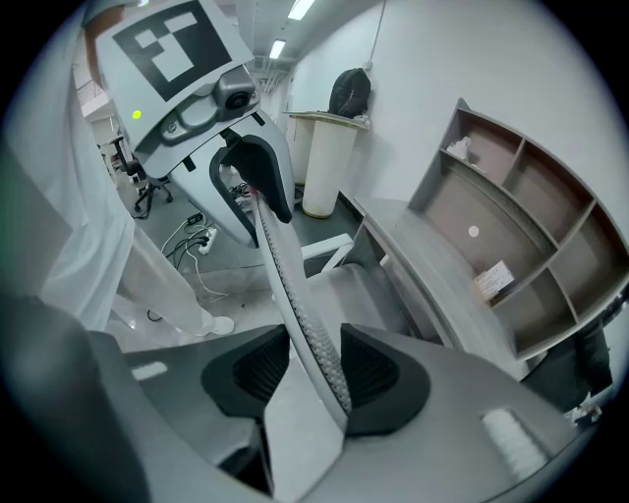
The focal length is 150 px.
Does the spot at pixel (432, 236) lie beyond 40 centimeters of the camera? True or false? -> True
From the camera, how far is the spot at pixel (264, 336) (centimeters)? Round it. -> 8 centimeters
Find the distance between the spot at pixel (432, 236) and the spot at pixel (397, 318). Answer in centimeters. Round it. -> 43 centimeters
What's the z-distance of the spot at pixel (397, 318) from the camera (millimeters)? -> 647 millimeters
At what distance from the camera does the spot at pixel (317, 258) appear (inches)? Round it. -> 38 inches
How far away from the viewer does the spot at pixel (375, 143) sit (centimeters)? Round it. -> 96 centimeters
